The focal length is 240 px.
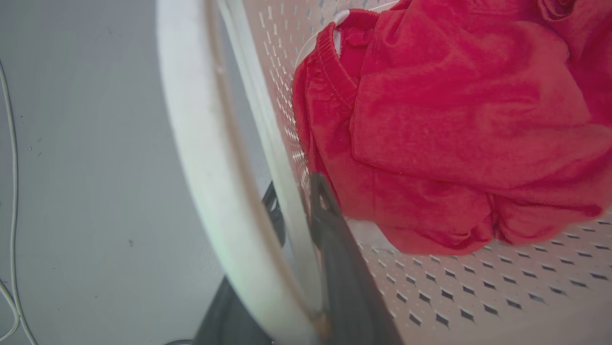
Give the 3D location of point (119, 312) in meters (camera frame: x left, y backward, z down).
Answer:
(0.375, -0.458, 0.299)

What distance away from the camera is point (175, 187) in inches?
18.16

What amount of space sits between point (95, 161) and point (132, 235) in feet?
0.567

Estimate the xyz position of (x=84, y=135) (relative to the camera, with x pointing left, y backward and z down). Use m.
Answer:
(0.461, -0.476, -0.062)

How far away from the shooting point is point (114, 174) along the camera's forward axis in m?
0.469

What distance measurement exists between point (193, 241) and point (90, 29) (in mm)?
507

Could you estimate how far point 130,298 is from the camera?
458 millimetres

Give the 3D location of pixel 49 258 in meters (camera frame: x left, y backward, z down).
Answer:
(0.536, -0.463, 0.198)

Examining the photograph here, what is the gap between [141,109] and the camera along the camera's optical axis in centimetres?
47.2

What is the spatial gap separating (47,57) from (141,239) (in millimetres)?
461

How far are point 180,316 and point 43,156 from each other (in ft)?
1.476

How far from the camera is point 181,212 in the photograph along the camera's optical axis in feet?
1.507

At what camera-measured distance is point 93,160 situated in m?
0.473

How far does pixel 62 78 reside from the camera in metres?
0.484

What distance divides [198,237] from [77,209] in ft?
0.883

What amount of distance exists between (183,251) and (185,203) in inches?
3.69

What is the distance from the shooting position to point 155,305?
45.4 cm

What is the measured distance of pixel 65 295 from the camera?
45.6 cm
